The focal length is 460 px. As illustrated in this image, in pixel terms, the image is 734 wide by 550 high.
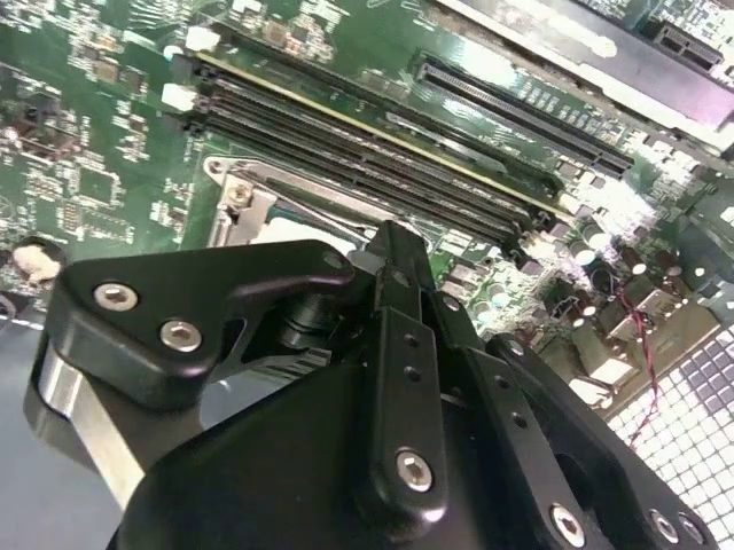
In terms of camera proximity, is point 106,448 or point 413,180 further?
point 413,180

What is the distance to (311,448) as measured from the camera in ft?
0.222

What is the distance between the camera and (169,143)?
0.598ft

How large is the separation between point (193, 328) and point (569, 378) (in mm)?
200

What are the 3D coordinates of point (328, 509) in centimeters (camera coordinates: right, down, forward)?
(-0.5, 3.2, 6.0)

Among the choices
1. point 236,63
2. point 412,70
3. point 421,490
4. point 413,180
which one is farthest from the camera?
point 413,180

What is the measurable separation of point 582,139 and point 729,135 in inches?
2.59

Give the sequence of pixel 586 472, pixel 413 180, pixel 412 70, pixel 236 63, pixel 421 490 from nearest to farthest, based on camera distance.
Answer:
pixel 421 490, pixel 586 472, pixel 236 63, pixel 412 70, pixel 413 180

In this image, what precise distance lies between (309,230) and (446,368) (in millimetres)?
109

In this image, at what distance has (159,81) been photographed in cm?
16.8

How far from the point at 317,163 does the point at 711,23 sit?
0.145 metres

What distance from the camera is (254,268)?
0.094m

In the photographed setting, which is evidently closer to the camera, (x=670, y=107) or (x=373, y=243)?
(x=670, y=107)

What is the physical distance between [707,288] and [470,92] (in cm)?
13.2

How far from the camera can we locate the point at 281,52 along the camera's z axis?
0.161 m

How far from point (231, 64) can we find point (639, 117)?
0.369ft

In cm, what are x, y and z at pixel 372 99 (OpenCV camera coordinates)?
(0.3, -6.4, 16.6)

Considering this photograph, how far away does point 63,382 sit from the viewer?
71mm

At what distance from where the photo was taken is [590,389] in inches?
8.72

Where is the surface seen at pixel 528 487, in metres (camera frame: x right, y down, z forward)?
(0.025, 0.032, 0.068)

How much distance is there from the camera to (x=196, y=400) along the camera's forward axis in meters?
0.072

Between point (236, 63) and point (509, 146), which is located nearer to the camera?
point (236, 63)

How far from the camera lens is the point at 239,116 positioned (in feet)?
0.570
